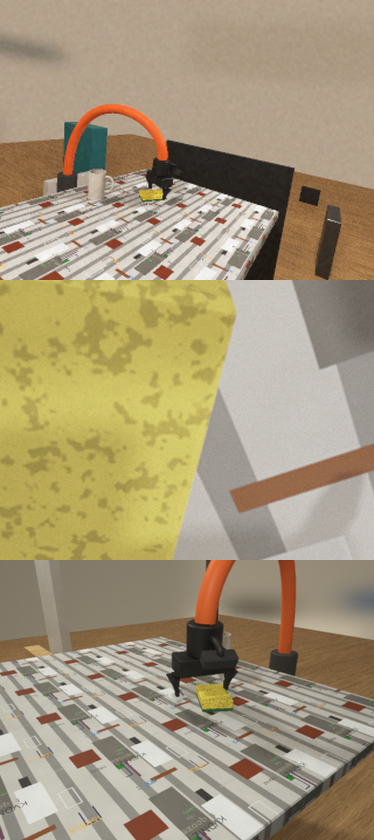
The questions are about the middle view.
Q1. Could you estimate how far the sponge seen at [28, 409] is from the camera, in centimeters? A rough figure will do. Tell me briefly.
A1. The sponge seen at [28, 409] sits 10 centimeters from the camera.

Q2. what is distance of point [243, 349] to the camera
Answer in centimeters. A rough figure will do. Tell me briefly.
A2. The range from the camera to point [243, 349] is 13 centimeters.

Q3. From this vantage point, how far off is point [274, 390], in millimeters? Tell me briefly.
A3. The distance between the lens and point [274, 390] is 132 millimeters.

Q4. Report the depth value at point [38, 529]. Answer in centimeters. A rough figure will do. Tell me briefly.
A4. Point [38, 529] sits 12 centimeters from the camera.

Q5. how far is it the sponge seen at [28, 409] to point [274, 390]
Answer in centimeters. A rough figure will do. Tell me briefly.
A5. Straight-line distance, the sponge seen at [28, 409] to point [274, 390]: 6 centimeters.

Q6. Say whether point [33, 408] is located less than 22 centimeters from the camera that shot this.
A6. yes

